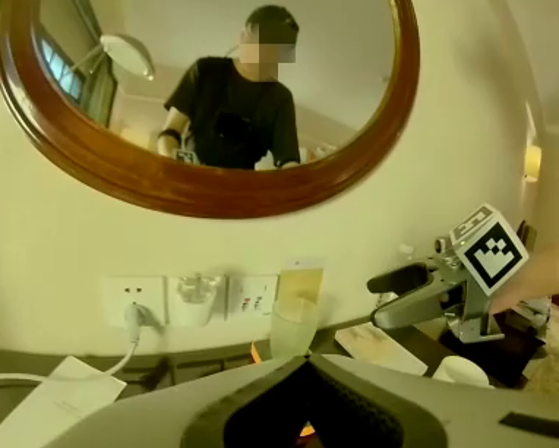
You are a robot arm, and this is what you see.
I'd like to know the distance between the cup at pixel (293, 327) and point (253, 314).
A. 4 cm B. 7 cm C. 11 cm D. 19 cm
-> C. 11 cm
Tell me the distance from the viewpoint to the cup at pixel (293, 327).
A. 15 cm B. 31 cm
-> B. 31 cm
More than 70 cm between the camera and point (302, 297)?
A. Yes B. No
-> B. No
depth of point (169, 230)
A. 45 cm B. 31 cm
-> B. 31 cm
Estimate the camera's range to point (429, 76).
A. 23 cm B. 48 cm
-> B. 48 cm
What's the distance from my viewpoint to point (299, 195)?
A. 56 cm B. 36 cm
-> B. 36 cm
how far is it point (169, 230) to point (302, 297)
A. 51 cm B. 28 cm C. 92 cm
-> B. 28 cm
